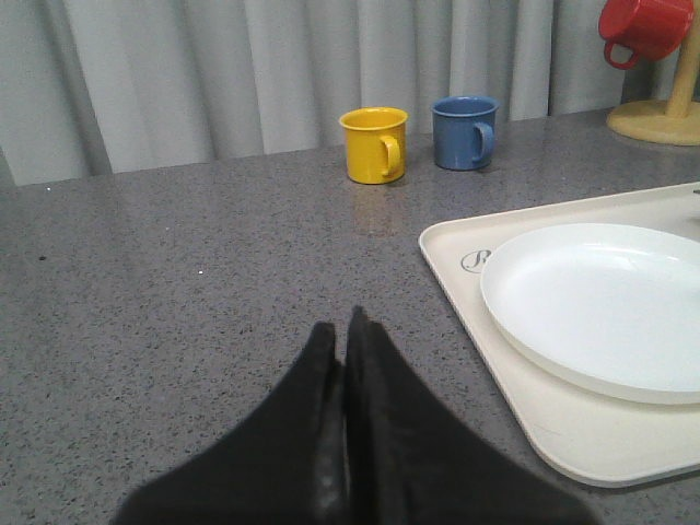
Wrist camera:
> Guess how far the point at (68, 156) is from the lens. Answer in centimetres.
approx. 68.1cm
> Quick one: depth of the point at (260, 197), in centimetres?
approx. 59.7cm
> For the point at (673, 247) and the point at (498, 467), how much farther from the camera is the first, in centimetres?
approx. 34.4cm
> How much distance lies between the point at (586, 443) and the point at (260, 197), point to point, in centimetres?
approx. 41.4cm
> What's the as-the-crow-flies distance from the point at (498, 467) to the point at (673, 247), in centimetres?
approx. 41.2cm
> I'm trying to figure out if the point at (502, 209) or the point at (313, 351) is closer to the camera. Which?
the point at (313, 351)
